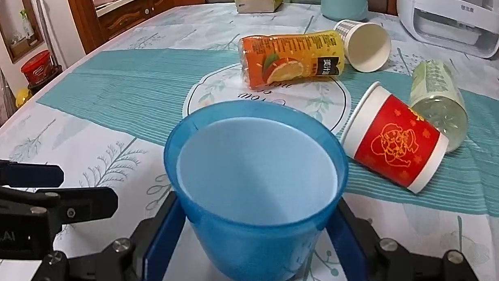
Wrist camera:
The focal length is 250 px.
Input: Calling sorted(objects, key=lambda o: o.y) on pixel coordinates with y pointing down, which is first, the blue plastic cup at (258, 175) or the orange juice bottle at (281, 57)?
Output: The orange juice bottle.
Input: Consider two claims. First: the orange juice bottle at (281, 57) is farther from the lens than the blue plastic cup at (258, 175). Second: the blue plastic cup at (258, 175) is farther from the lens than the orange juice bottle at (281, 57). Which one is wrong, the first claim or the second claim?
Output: The second claim.
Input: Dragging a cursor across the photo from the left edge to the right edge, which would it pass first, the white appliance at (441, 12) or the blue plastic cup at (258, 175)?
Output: The blue plastic cup.
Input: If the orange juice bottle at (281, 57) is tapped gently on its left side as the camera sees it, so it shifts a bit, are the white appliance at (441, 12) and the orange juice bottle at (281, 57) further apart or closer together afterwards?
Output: Closer together.
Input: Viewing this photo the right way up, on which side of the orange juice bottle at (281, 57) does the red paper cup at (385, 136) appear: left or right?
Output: Right.
